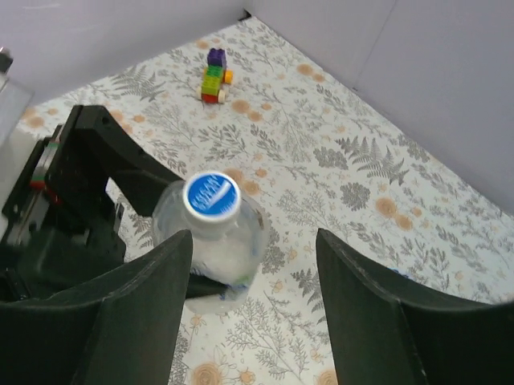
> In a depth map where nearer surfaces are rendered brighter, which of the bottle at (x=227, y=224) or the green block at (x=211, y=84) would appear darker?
the green block
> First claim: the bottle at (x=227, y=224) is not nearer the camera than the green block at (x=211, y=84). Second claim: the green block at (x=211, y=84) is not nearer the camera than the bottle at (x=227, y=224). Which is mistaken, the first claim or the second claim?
the first claim
